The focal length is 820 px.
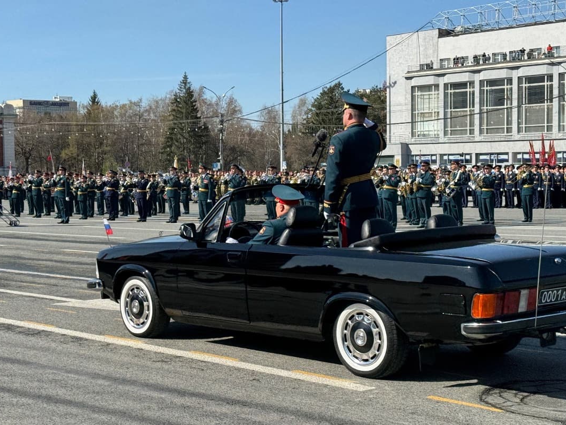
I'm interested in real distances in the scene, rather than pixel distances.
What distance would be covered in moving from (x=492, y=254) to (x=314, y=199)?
6.30ft

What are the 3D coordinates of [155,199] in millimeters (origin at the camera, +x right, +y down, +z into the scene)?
(-5150, -526, 32956)

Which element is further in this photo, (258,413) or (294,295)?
(294,295)

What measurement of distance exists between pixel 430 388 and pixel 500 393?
47 centimetres

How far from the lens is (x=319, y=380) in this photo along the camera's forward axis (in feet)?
19.8

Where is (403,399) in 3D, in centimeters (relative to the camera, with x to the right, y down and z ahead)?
(80, 125, 551)

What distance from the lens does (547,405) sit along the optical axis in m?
5.33

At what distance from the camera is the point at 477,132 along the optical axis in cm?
6960

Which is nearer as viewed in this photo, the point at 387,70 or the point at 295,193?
the point at 295,193

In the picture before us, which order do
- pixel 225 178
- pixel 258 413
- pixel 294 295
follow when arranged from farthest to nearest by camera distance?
pixel 225 178, pixel 294 295, pixel 258 413

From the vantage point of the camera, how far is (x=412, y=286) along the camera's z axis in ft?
18.3

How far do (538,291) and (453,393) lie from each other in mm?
905

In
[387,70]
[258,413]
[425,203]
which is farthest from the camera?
[387,70]

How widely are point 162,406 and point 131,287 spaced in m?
2.45

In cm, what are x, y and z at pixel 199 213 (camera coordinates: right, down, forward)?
(-308, 5, 3016)

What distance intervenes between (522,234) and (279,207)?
46.7ft

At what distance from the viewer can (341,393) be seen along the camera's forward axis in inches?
222

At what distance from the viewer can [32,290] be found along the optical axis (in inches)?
430

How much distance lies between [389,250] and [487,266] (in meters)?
0.77

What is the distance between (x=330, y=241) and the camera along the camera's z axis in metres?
6.79

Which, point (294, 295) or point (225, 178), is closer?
point (294, 295)

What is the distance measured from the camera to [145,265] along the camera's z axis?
746cm

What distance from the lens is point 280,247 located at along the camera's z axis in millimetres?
6472
